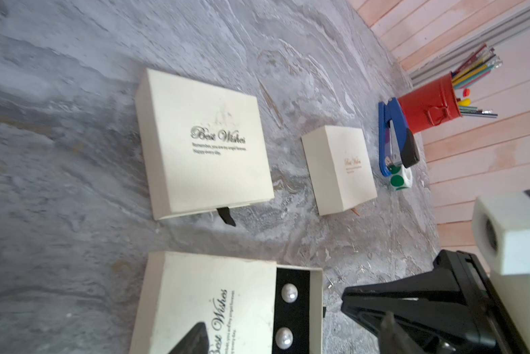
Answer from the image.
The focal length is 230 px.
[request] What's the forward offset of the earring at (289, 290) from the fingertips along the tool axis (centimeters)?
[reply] 7.2 cm
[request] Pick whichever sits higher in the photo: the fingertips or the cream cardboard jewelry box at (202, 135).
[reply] the cream cardboard jewelry box at (202, 135)
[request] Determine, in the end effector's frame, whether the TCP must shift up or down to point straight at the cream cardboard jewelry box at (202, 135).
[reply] up
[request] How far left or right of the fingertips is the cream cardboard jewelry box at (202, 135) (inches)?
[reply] 2.3 in left
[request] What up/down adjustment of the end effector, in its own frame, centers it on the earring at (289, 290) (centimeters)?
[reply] 5.8 cm down
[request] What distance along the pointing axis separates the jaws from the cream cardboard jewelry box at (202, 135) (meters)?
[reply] 0.085 m
